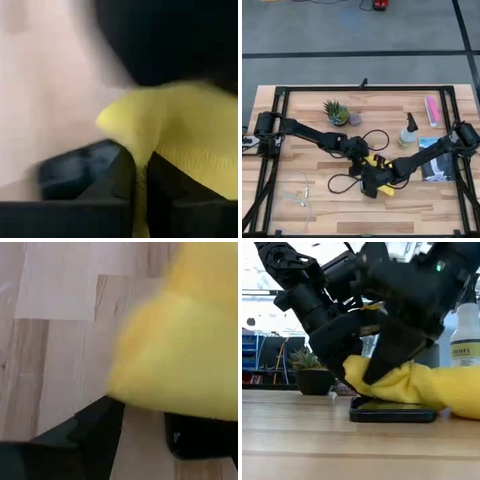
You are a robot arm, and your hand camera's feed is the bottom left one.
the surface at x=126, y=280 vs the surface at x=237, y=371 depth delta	2.0 inches
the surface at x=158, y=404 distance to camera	3.3 inches
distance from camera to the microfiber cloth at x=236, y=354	3.1 inches
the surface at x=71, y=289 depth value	5.0 inches
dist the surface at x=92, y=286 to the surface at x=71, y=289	0.5 inches
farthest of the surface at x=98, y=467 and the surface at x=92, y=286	the surface at x=92, y=286
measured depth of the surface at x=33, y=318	4.8 inches
